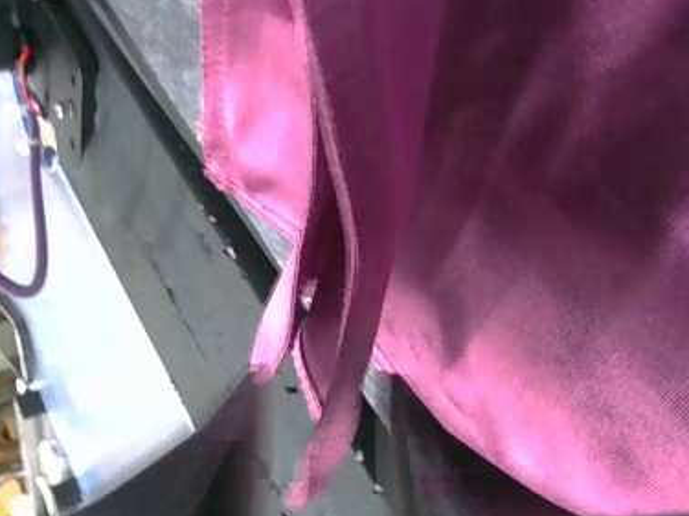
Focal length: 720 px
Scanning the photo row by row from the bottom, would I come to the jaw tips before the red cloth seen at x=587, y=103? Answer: Yes.
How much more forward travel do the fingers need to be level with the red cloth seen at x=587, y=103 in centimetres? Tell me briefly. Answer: 2.6cm from the fingertips.
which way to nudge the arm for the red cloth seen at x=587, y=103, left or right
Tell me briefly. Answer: Should be right.
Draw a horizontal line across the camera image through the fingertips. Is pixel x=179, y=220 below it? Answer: No.
